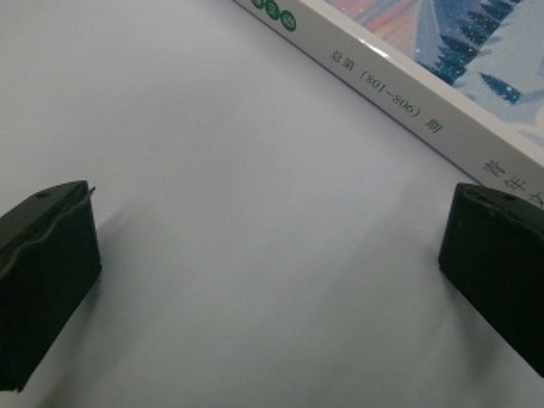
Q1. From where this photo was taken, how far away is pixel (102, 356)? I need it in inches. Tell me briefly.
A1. The image puts pixel (102, 356) at a depth of 3.4 inches.

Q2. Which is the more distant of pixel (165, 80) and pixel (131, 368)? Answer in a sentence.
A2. Of pixel (165, 80) and pixel (131, 368), the one farther from the camera is pixel (165, 80).

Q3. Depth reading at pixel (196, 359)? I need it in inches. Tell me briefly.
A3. The range from the camera to pixel (196, 359) is 3.4 inches.

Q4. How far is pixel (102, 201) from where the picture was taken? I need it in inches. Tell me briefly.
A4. The distance from the camera to pixel (102, 201) is 4.0 inches.

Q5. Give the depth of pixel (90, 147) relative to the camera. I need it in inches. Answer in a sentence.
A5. From the viewpoint of this photo, pixel (90, 147) is 4.2 inches away.

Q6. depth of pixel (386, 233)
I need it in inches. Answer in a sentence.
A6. From where the picture was taken, pixel (386, 233) is about 4.1 inches away.

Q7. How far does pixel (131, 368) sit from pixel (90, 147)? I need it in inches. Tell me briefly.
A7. The distance of pixel (90, 147) from pixel (131, 368) is about 2.5 inches.

